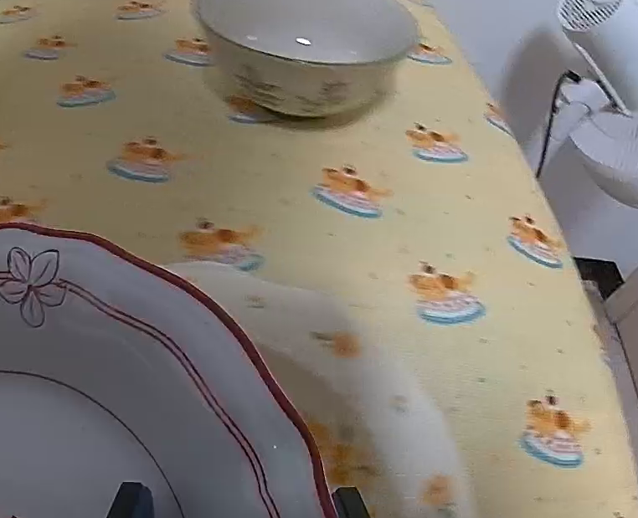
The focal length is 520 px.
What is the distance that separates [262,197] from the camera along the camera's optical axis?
0.275 meters

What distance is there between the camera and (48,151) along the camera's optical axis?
0.276 m

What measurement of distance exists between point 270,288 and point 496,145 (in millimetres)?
229

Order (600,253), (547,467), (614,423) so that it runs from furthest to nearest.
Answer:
(600,253) > (614,423) > (547,467)

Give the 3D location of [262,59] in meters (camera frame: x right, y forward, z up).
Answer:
(-0.024, 0.244, 0.100)

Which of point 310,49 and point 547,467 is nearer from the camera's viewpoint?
point 547,467

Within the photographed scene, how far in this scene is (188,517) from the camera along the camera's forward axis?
0.342 ft

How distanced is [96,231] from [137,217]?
22mm

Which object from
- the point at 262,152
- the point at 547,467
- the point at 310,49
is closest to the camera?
the point at 547,467

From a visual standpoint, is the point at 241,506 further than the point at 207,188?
No

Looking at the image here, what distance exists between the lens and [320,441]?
178mm

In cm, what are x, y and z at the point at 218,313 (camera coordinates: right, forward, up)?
(-2.1, 10.8, -1.1)

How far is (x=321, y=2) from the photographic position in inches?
12.43

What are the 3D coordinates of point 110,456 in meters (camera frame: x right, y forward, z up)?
(-0.051, 0.113, -0.048)

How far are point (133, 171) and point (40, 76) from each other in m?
0.135

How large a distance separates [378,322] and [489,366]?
0.197ft

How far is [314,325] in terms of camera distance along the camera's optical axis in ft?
0.616

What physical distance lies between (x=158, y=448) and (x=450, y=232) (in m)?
0.217

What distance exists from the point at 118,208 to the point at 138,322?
6.57 inches

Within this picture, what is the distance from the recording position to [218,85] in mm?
329

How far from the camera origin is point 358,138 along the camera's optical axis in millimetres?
318

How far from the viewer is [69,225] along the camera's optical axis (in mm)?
246

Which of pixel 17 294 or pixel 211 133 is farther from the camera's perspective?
pixel 211 133
